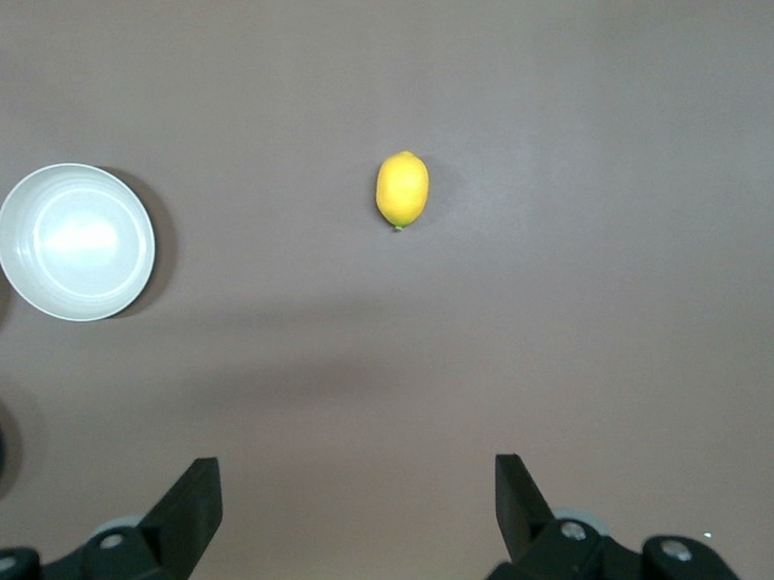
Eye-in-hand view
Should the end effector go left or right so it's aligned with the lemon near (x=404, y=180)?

Right.

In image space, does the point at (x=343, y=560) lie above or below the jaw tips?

Below.

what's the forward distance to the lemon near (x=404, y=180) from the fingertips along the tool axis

39.2 centimetres.

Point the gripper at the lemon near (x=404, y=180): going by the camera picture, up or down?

Up.

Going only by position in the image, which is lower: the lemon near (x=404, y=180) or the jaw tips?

The jaw tips.

